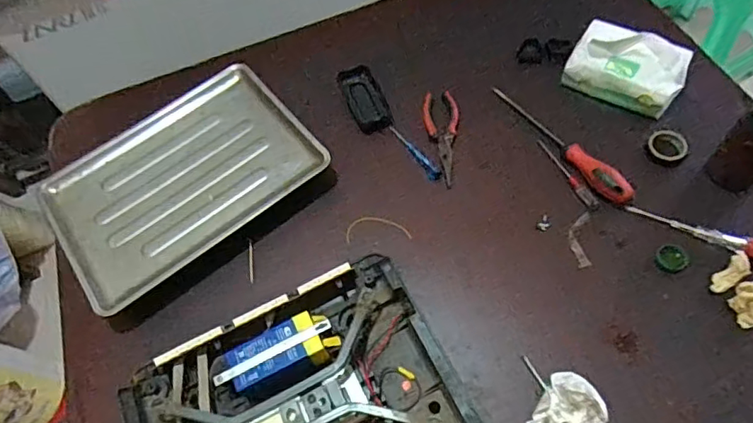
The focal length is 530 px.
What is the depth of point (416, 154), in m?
0.739
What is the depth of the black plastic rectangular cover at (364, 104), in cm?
79.6
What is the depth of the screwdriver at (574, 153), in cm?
71.0
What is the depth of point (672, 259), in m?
0.616
